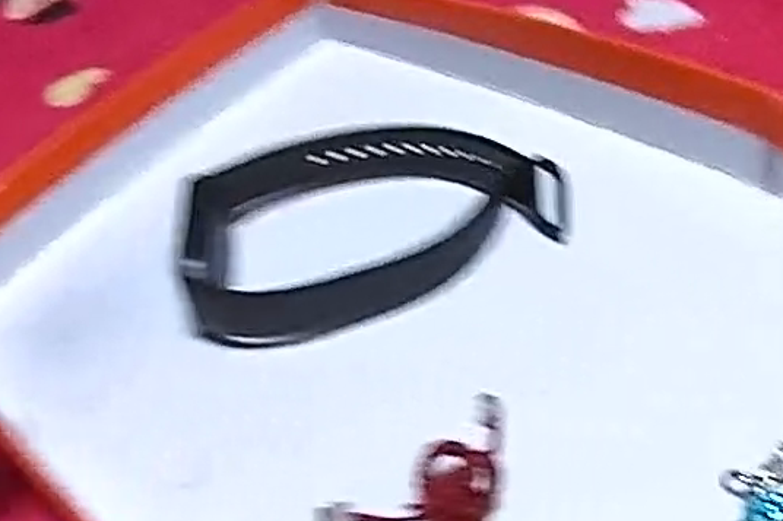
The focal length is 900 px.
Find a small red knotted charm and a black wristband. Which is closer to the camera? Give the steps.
Small red knotted charm: pixel (457, 476), depth ≈ 18.5 cm
Black wristband: pixel (247, 318), depth ≈ 21.8 cm
Compare the depths: 18.5 < 21.8
Closer: small red knotted charm
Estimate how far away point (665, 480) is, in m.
0.185
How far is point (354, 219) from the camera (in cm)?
25.3
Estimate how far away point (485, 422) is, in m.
0.201
